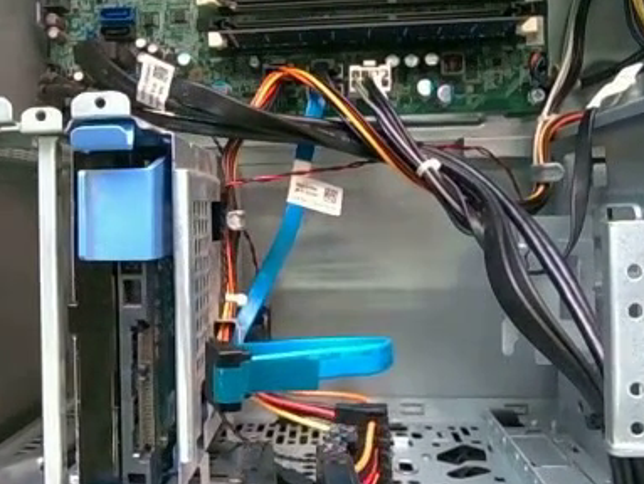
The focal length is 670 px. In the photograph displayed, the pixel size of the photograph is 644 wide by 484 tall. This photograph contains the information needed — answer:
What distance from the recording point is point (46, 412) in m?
0.190

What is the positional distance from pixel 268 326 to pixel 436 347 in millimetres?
92

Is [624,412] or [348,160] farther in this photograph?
[348,160]

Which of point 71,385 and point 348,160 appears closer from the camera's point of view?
point 71,385

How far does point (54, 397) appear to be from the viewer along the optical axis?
0.190 meters

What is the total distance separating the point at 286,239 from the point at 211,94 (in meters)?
0.067

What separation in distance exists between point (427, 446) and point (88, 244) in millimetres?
187

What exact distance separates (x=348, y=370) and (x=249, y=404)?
11.2 centimetres

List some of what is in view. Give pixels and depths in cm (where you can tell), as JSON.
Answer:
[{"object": "blue flat cable", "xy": [298, 363]}, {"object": "disk", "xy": [125, 378], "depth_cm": 19.1}]

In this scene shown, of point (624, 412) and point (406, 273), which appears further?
point (406, 273)

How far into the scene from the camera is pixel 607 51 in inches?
12.89

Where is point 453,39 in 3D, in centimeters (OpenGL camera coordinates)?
(6.1, 9.6, -31.7)

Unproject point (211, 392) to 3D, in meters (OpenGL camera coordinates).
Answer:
(-0.038, -0.051, -0.225)

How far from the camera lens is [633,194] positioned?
0.793 ft

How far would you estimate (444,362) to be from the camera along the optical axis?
1.130ft

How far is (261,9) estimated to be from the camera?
313 millimetres

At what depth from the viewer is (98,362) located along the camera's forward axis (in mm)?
191

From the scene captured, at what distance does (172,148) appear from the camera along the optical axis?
0.199 metres
